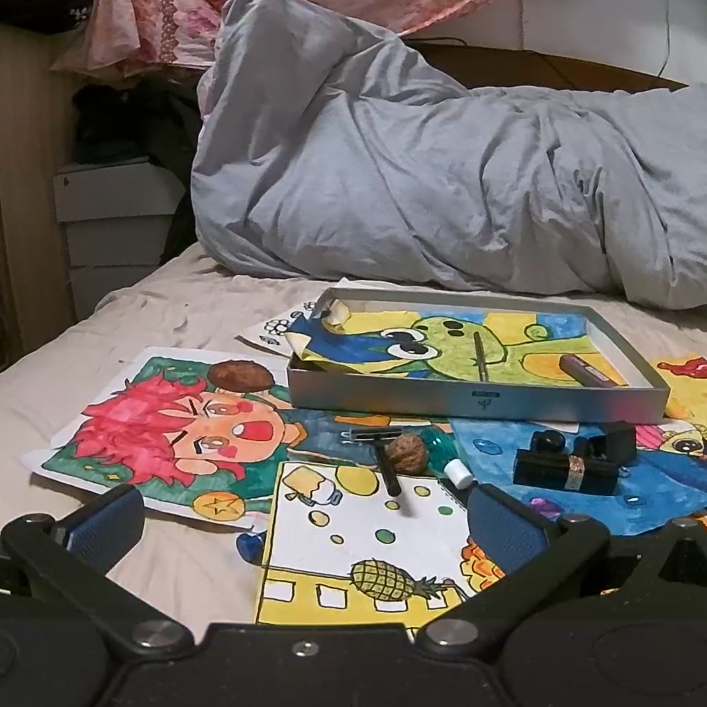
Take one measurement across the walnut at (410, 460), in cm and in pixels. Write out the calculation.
Actual size ~ 3.0 cm
Edges: (398, 436), (418, 474)
Size in the image = sqrt((418 - 398)**2 + (474 - 436)**2) = 43 px
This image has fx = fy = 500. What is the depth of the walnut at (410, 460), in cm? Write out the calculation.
Distance from the camera = focal length * actual size / size in the image = 500 * 3.0 / 43 = 34.9 cm
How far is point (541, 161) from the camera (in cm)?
68.5
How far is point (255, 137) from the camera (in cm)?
83.7
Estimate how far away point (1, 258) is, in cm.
102.3
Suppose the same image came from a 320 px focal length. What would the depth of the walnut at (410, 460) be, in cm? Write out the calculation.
Distance from the camera = focal length * actual size / size in the image = 320 * 3.0 / 43 = 22.3 cm
